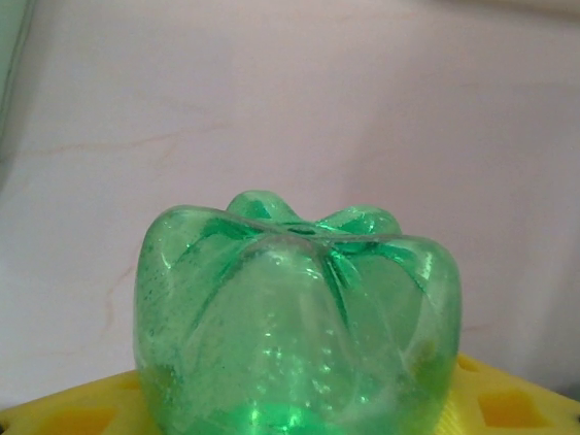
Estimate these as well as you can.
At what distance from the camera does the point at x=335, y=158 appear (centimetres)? 33.3 cm
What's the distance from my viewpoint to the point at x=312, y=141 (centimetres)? 33.4 cm
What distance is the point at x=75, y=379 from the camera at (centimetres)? 27.4 cm
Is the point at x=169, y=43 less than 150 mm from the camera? nope
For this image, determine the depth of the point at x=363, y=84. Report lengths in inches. 13.9 in
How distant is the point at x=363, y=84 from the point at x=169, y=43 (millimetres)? 167 mm
